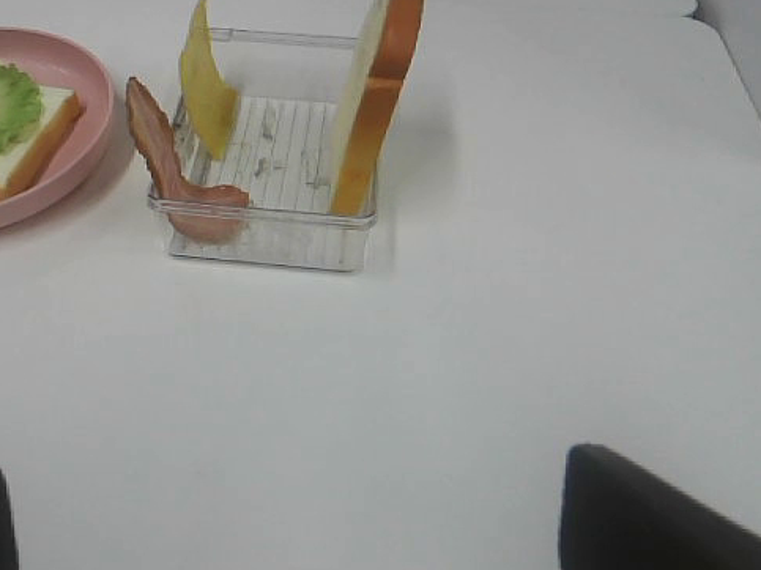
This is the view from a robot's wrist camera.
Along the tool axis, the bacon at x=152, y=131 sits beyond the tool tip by 36 cm.
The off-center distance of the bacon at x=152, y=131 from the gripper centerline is 6 cm to the left.
